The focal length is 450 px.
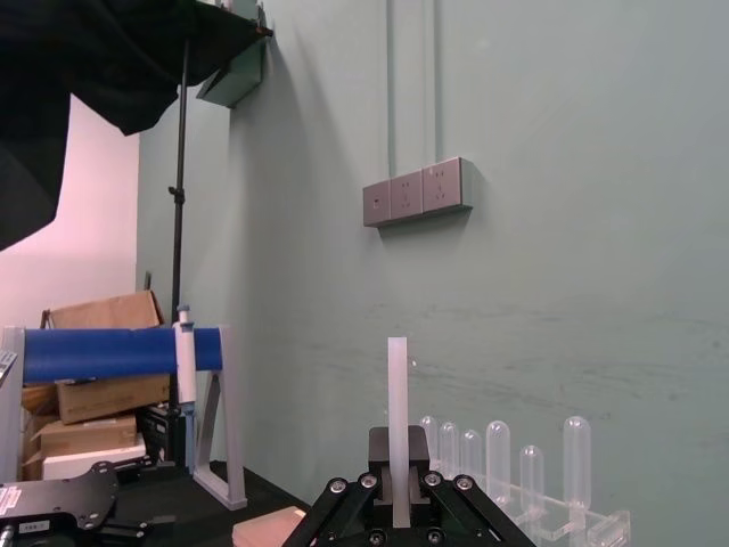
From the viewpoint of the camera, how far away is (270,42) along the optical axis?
4.570 feet

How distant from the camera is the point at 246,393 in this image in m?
1.44

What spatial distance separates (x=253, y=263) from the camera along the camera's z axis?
1.43m

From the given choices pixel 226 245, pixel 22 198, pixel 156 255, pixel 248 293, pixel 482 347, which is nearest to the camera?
pixel 482 347

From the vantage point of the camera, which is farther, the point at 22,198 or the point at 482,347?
the point at 22,198

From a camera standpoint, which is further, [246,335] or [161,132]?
[161,132]

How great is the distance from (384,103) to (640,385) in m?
0.74

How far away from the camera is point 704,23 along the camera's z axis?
0.55 metres

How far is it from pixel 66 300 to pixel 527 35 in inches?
99.14

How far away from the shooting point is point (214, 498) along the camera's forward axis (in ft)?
2.27

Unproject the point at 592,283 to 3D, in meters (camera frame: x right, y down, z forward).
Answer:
(0.323, 0.003, 0.644)

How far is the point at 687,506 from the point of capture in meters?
0.55

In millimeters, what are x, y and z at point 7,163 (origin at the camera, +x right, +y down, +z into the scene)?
(-901, -292, 1107)

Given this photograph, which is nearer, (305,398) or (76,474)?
(305,398)

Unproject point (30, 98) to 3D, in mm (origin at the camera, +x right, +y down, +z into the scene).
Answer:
(-872, -469, 1144)

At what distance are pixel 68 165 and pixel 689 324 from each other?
2.79 meters

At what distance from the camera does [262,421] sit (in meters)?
1.36

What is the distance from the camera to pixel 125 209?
2.53m

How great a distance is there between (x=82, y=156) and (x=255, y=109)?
1534 mm

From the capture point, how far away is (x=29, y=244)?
225.9 cm

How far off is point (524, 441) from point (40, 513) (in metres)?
0.63

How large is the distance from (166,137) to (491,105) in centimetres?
194.8

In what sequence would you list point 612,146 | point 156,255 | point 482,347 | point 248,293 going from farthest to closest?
point 156,255 → point 248,293 → point 482,347 → point 612,146
